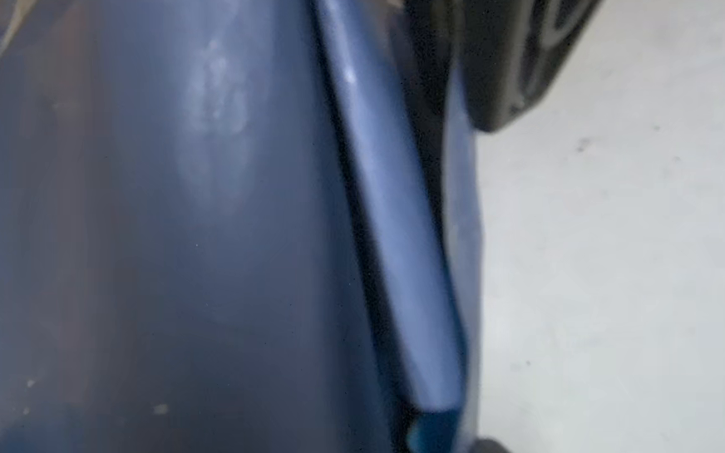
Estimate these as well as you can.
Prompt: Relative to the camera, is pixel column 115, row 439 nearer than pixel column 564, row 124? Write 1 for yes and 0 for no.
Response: 1

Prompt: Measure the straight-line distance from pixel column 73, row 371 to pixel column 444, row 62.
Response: Roughly 7.3 cm.

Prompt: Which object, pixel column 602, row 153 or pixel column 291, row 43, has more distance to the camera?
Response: Probably pixel column 602, row 153.

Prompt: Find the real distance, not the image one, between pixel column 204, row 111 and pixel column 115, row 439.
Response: Looks like 4.9 cm.

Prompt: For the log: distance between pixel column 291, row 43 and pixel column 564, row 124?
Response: ~6.9 cm

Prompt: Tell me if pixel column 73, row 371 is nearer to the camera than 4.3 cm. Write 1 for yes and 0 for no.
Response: 0

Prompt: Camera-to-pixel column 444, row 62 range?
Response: 8.7 cm from the camera.

